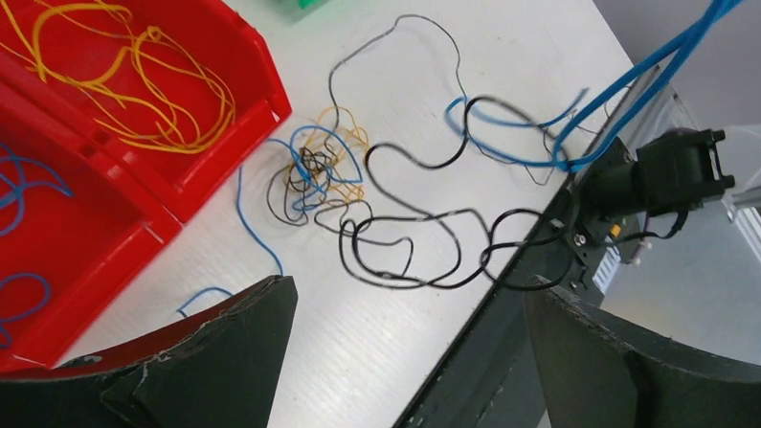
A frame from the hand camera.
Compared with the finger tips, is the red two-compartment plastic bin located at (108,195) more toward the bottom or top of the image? top
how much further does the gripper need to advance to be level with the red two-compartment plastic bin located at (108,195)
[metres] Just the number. 0.099
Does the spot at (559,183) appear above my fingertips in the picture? yes
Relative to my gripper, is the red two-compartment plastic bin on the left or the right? left
